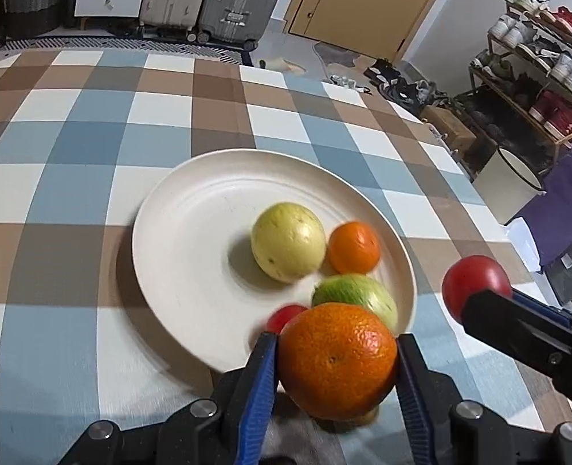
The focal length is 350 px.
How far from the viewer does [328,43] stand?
218.4cm

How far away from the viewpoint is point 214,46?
1556 mm

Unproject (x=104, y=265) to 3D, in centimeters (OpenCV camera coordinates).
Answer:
(-11.8, 2.0, 20.6)

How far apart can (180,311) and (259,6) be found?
1.696 meters

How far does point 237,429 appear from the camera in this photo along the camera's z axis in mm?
74

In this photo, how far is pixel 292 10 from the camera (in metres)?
1.942

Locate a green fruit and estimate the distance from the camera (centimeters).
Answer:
[361, 293], 19.2 centimeters

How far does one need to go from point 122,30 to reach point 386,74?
1.502 m

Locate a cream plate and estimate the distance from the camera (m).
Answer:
(192, 236), 0.238 m

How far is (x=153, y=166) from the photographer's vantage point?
0.914ft

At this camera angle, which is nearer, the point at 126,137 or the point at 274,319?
the point at 274,319

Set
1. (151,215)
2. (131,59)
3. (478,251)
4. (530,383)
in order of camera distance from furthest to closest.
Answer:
(131,59) → (478,251) → (530,383) → (151,215)

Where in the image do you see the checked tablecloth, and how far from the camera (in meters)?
(60, 190), 0.230 meters

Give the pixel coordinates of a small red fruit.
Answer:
(286, 319)

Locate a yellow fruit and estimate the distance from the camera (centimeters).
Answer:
(288, 242), 20.9 centimeters

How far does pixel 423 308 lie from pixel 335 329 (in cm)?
18.8

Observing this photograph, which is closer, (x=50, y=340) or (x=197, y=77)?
(x=50, y=340)

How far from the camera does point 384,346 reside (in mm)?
109

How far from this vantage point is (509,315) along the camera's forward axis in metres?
0.105

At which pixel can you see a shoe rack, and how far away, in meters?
[547,58], 1.047 meters

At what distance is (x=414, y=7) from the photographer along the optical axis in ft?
6.571

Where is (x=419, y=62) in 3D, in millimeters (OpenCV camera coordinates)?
(927, -1259, 2234)

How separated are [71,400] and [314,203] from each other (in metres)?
0.234
